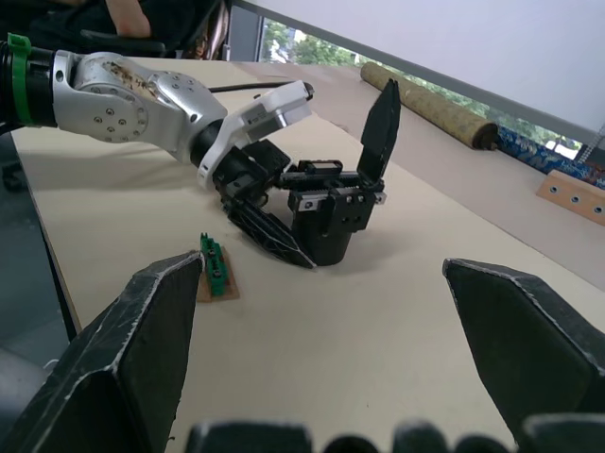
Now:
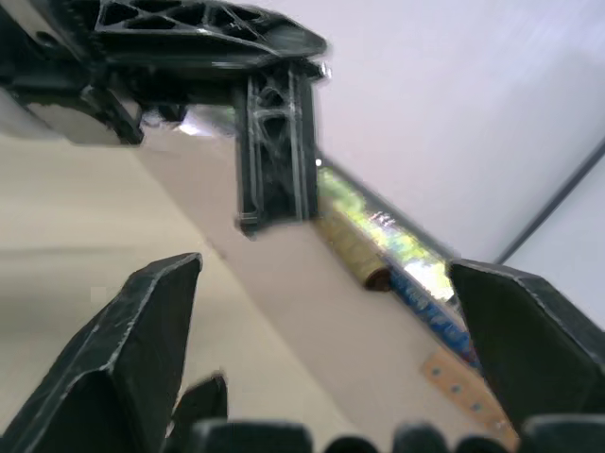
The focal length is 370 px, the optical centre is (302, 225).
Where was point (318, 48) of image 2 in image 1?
moved
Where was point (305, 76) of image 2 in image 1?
moved
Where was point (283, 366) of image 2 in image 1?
[415, 186]
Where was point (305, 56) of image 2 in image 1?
moved
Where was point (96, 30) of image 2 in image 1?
moved
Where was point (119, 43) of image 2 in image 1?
moved
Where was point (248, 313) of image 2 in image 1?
hidden
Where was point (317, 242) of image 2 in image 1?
[421, 123]
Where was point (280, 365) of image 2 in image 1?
[413, 186]
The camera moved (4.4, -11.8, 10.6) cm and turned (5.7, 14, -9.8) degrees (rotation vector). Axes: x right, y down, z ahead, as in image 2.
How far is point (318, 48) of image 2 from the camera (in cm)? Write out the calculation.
Same point in image 1: it moved, so can't triangulate
Estimated depth ≈ 11.9 cm
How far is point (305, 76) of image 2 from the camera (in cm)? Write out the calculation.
Same point in image 1: it moved, so can't triangulate
Estimated depth ≈ 12.2 cm
